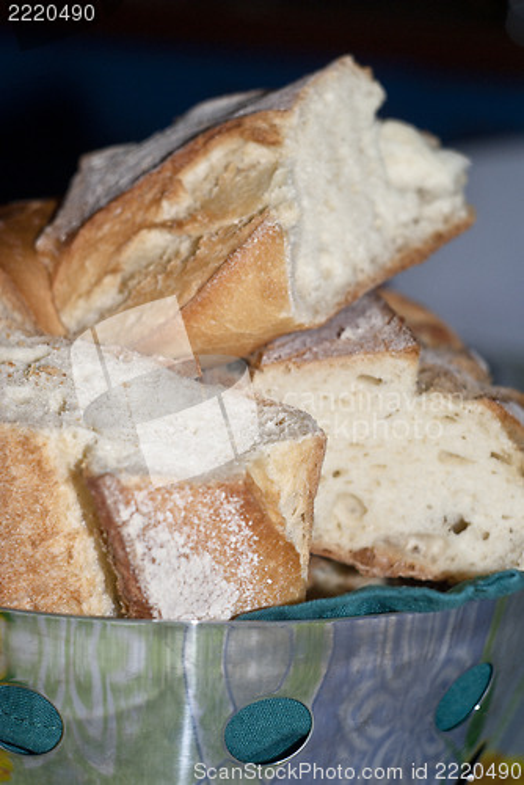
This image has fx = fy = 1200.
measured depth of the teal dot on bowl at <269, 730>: 25.2 centimeters
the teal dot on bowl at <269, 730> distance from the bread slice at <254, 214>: 12.6 centimeters
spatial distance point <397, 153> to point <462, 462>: 10.1 centimeters
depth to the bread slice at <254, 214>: 30.0 centimeters
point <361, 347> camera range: 30.3 centimeters
